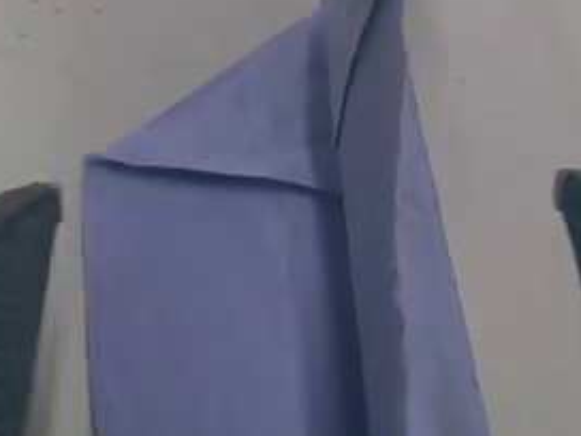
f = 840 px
(1) How far is the paper airplane at (278, 310) from the spot at (246, 330)?
Solution: 0.3 inches
(2) How far into the scene is the paper airplane at (278, 310), counting from the camera?
Solution: 5.6 inches
(3) How much distance separates the camera from the spot at (165, 285)?
Solution: 5.4 inches
(4) is the camera less than 10 inches away from the spot at (225, 274)
Yes or no?
Solution: yes
(5) How much is the distance from the spot at (353, 417) to the spot at (225, 274)?
Solution: 1.2 inches
